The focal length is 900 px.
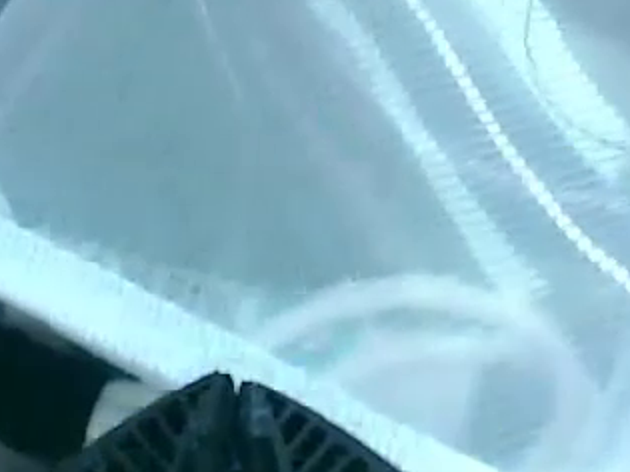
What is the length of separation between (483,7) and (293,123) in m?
0.045

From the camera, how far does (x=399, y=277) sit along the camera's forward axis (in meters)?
0.170

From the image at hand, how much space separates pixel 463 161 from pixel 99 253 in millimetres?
73

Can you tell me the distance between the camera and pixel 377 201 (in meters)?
0.175

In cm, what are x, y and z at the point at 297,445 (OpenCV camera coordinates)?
(-0.2, 2.5, 10.9)

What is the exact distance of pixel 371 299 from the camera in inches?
6.53

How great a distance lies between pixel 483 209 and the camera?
0.176 metres

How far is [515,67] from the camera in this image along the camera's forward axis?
0.592ft

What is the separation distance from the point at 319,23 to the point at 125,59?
3.9 centimetres

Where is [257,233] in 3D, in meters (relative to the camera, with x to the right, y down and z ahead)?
(-0.011, -0.001, 0.170)

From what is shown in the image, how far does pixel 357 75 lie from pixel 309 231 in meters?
0.033

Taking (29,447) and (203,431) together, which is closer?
(203,431)

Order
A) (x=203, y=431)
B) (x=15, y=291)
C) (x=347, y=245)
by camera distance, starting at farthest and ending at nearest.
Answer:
(x=347, y=245) → (x=15, y=291) → (x=203, y=431)

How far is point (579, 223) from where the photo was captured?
0.177 metres

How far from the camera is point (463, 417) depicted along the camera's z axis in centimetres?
15.9

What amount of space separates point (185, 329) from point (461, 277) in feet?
0.184

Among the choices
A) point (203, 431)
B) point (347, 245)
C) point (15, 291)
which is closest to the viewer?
point (203, 431)

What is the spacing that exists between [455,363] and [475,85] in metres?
0.056

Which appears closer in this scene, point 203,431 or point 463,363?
point 203,431

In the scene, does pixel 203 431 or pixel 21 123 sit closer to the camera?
pixel 203 431

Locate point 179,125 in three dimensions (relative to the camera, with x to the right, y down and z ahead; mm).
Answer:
(-27, -22, 175)

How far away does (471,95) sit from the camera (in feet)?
0.588

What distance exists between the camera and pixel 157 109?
6.90 inches
